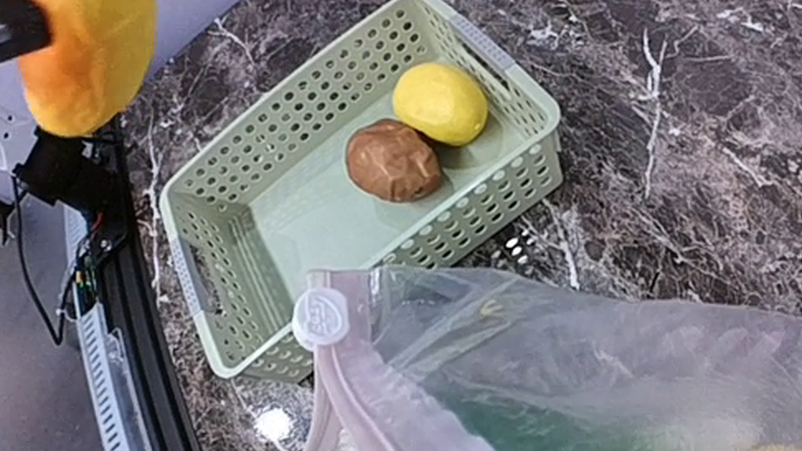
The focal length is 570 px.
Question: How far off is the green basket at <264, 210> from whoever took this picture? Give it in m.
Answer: approximately 0.501 m

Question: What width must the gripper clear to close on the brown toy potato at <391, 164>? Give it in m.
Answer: approximately 0.079 m

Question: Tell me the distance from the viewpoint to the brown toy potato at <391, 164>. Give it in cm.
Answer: approximately 40.7 cm

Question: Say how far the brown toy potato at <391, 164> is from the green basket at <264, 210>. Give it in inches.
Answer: approximately 6.5 in

